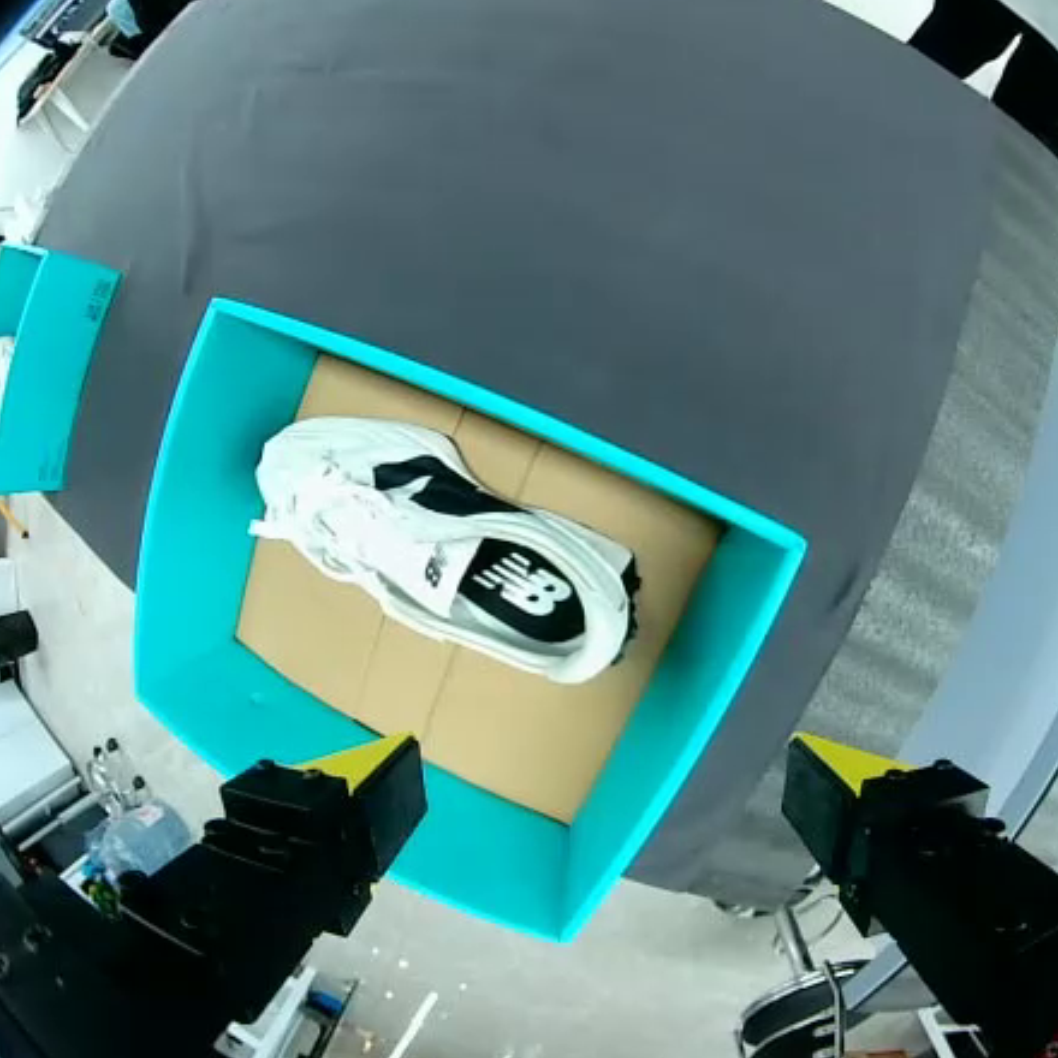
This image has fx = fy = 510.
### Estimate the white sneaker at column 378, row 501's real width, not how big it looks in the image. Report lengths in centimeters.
Somewhere near 9.2 centimeters.

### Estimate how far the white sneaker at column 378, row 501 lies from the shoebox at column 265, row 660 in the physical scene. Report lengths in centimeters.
About 25.2 centimeters apart.

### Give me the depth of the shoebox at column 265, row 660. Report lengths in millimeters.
I'd say 383 millimeters.

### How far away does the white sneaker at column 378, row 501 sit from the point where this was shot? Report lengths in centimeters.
26.7 centimeters.

